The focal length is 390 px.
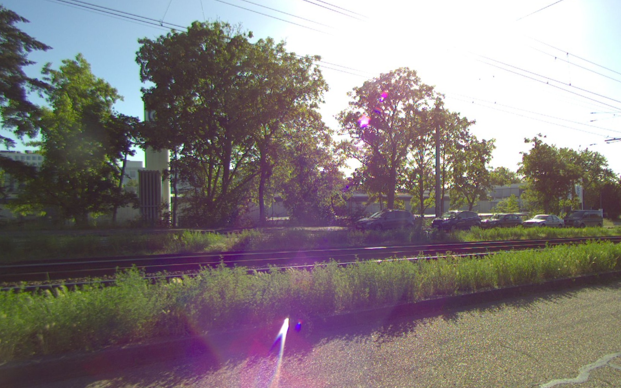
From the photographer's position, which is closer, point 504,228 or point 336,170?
point 504,228

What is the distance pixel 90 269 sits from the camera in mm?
8333

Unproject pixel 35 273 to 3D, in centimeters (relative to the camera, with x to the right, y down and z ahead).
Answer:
(-499, 141, 738)

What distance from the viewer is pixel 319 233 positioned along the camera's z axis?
14.4 meters

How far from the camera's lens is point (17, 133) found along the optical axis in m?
32.3

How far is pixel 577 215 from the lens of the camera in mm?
35929

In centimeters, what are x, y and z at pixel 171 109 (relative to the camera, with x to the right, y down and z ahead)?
(-876, -515, 2534)

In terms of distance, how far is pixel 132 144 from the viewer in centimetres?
2578

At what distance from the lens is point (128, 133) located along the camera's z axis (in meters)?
24.1

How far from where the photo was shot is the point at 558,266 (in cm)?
761

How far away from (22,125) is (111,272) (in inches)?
1258

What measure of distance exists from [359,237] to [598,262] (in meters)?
8.05

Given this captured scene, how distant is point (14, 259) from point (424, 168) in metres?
36.5

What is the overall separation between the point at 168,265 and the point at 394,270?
502 centimetres

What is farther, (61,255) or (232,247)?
(232,247)

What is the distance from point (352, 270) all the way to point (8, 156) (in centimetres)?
3331

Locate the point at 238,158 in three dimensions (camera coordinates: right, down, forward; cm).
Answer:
(-706, -331, 3874)

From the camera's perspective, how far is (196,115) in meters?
25.8

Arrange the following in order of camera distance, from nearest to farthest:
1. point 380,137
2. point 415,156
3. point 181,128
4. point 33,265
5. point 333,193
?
point 33,265, point 181,128, point 380,137, point 333,193, point 415,156

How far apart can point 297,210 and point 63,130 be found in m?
16.0

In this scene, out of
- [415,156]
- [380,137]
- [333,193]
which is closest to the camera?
[380,137]

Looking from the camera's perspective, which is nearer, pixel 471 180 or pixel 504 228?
pixel 504 228

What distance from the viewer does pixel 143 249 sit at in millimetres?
10941
